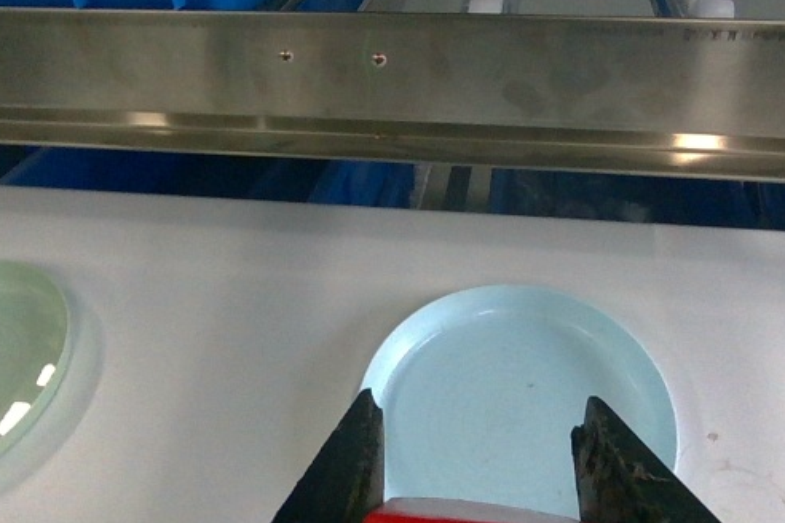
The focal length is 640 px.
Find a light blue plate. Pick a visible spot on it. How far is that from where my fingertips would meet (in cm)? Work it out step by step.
Where the fingertips would meet: at (474, 411), depth ≈ 10.1 cm
Light blue plate: at (484, 378), depth ≈ 40.5 cm
Forward = object depth - fingertip depth = 40.5 - 10.1 = 30.4 cm
Right of the fingertips ≈ 3.3 cm
Down from the fingertips ≈ 4.8 cm
Total distance = sqrt(forward^2 + right^2 + down^2) = sqrt(30.4^2 + 3.3^2 + 4.8^2) = 31.0 cm
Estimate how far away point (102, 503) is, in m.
0.368
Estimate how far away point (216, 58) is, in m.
0.396
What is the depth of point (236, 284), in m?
0.473
